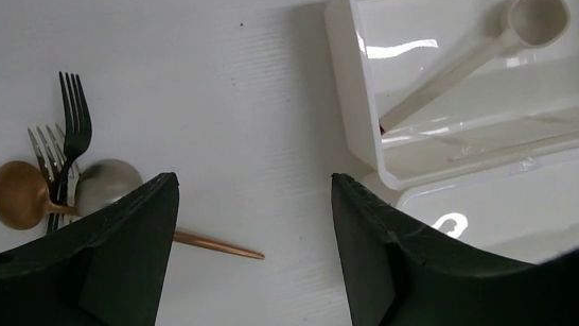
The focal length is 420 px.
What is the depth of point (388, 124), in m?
0.337
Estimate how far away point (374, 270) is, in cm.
8.9
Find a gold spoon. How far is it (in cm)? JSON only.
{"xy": [21, 202], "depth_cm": 29.1}
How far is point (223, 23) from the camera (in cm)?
31.7
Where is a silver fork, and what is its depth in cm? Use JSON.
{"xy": [49, 154], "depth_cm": 29.9}
